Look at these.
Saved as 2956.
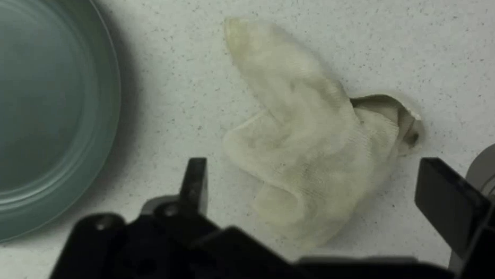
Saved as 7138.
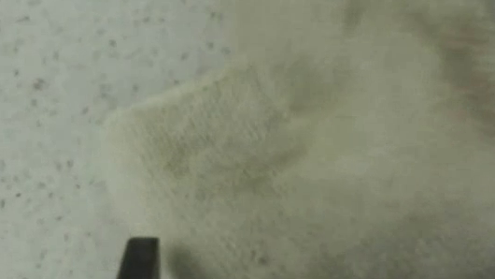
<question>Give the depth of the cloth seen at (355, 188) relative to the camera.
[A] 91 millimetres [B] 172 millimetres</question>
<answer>B</answer>
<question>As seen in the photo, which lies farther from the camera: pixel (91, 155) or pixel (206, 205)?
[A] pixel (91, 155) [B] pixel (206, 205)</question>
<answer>A</answer>
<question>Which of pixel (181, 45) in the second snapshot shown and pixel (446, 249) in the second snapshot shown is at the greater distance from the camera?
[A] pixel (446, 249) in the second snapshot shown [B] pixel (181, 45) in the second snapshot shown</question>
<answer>B</answer>
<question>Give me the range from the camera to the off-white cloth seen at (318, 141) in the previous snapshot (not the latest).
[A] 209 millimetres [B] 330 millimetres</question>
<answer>B</answer>
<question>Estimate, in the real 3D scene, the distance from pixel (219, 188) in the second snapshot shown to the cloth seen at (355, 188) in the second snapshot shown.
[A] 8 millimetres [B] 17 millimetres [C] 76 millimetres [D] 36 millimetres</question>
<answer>D</answer>
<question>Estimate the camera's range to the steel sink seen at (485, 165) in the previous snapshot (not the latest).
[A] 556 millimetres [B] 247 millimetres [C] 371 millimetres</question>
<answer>C</answer>
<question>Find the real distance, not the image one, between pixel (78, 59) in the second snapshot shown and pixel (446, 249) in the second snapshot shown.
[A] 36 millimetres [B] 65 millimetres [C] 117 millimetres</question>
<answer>C</answer>
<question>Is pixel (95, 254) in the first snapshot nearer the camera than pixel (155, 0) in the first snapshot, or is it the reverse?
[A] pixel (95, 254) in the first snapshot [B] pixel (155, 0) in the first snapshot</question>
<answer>A</answer>
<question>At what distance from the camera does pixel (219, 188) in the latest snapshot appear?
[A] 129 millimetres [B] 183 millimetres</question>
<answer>B</answer>
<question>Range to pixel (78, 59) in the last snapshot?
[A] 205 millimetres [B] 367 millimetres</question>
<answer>A</answer>
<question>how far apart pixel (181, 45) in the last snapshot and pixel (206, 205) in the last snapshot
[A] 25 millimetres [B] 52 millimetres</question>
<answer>B</answer>
